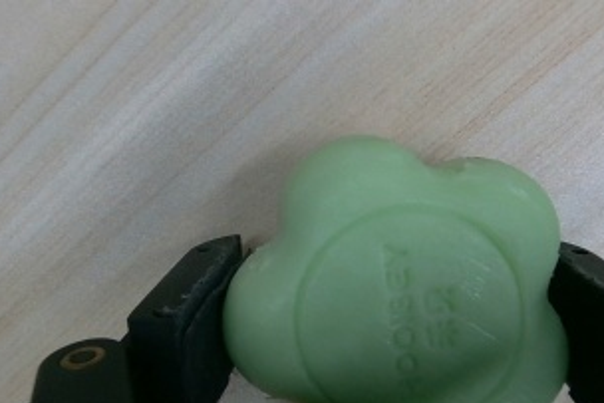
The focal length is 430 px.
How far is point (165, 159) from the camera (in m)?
0.103
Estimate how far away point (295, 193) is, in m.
0.071
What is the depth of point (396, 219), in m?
0.068
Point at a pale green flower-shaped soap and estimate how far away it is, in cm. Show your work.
Position in the image: (392, 324)
Endpoints: (226, 316), (545, 295)
Size in the image = sqrt((545 - 226)^2 + (316 - 295)^2) = 320 px
Real size: about 5.5 cm
Distance = focal length * real size / size in the image = 430 * 5.5 / 320 = 7.4 cm
